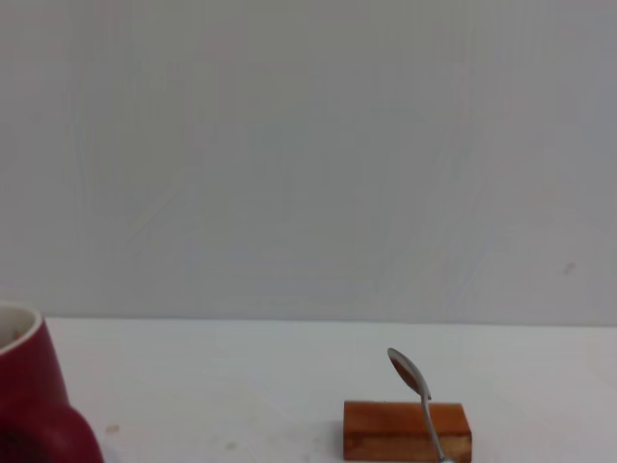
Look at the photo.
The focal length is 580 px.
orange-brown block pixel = x=405, y=430
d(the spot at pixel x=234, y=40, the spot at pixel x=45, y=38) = 13.1 centimeters
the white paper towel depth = Not in frame
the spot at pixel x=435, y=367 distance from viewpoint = 37.5 centimeters
